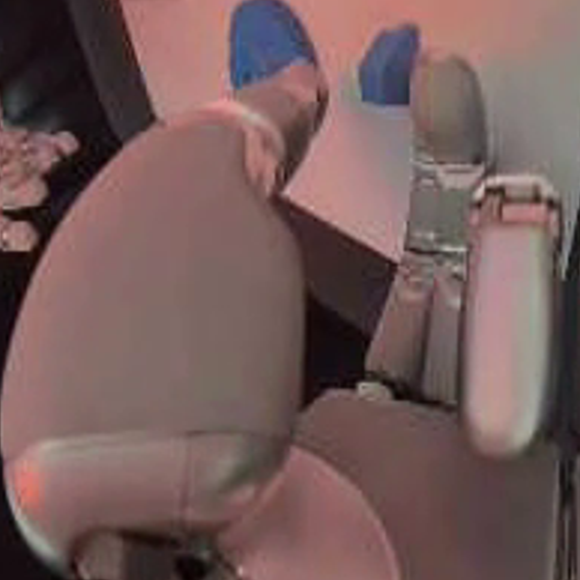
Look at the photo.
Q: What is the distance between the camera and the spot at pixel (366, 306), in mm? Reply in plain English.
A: I'd say 258 mm.
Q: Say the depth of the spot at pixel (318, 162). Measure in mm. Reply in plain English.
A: Approximately 202 mm.
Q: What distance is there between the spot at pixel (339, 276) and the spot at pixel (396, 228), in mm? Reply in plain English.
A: Looks like 76 mm.
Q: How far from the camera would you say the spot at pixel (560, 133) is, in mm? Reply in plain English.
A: 99 mm or so.
